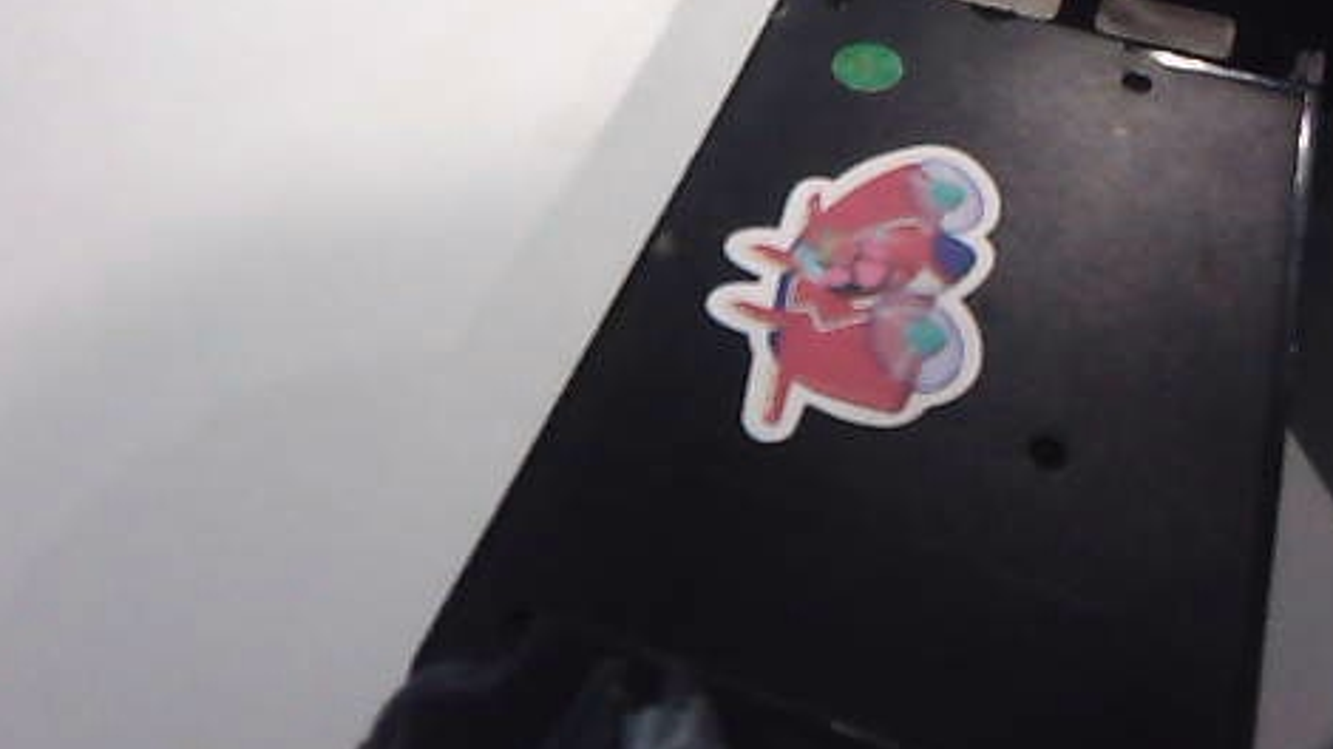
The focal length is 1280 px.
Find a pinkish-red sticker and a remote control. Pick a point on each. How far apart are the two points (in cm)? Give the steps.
Pinkish-red sticker: pixel (860, 293), depth ≈ 16.1 cm
Remote control: pixel (965, 452), depth ≈ 14.7 cm
Difference in the image plane ≈ 2.0 cm
Depth difference = 16.1 − 14.7 = 1.4 cm
Straight-line distance = √(difference in the image plane² + depth difference²) = √(2.0² + 1.4²) = 2.4 cm
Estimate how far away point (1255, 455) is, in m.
0.150
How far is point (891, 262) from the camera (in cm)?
16.5
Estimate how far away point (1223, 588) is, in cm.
13.8
